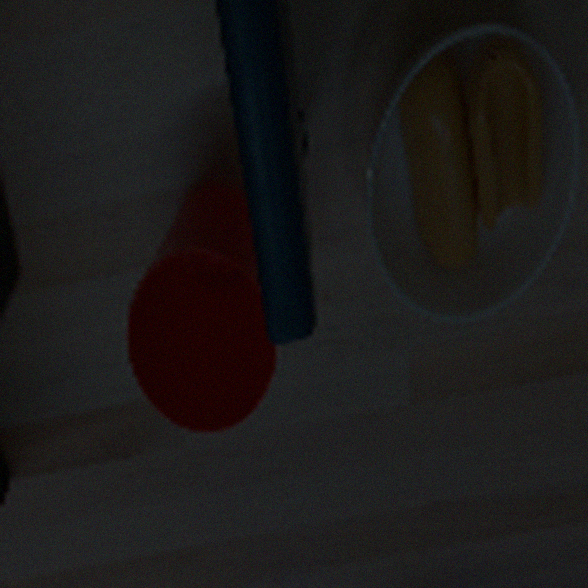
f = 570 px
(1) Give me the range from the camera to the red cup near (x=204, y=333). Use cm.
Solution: Approximately 31.7 cm.
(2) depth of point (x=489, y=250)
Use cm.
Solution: Roughly 31.7 cm from the viewpoint.
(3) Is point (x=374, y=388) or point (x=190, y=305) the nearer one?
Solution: Point (x=190, y=305) is in front.
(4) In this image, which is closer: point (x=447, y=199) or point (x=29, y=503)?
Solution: I'd say point (x=447, y=199).
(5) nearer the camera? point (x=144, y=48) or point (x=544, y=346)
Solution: Looks like point (x=144, y=48).
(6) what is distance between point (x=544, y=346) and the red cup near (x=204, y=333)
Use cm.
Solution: It's about 21.5 cm.
